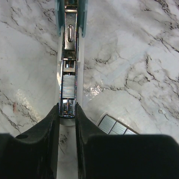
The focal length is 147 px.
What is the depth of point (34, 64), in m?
0.176
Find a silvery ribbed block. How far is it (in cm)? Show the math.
Location: (67, 87)
Edges: (68, 98), (69, 75)
Span in pixels = √((69 − 68)² + (98 − 75)²) = 23 px
Physical span ≈ 2.2 cm
Distance from the camera = focal length × physical span ÷ span in pixels = 147 × 2.2 ÷ 23 = 14.1 cm
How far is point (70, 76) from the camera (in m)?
0.142
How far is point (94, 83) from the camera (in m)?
0.166
